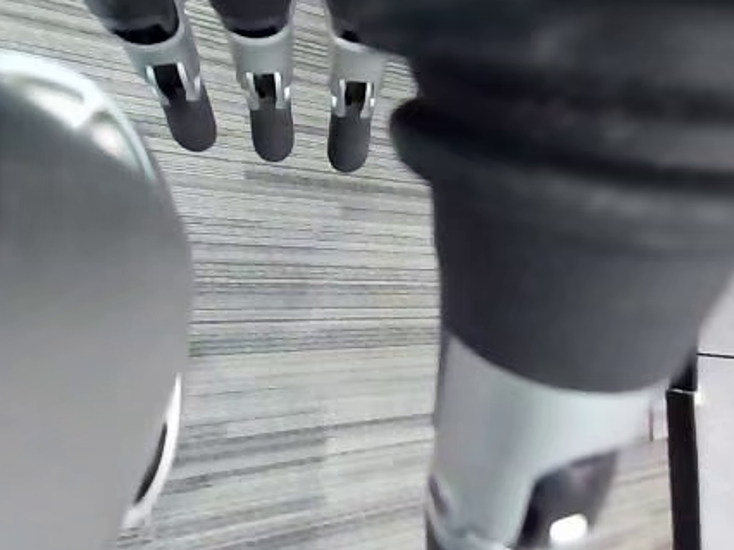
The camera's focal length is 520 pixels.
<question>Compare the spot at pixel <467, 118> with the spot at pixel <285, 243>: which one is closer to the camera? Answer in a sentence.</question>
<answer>Of the spot at pixel <467, 118> and the spot at pixel <285, 243>, nearest the camera position is the spot at pixel <467, 118>.</answer>
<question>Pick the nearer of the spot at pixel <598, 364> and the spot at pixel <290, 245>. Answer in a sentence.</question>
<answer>Between the spot at pixel <598, 364> and the spot at pixel <290, 245>, the lens is nearest to the spot at pixel <598, 364>.</answer>
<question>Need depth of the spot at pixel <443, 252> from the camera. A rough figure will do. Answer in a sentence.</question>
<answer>In this image, the depth of the spot at pixel <443, 252> is roughly 8 centimetres.</answer>
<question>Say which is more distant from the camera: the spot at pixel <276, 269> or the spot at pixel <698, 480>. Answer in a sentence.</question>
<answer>For the spot at pixel <276, 269> versus the spot at pixel <698, 480>, the deeper object is the spot at pixel <698, 480>.</answer>
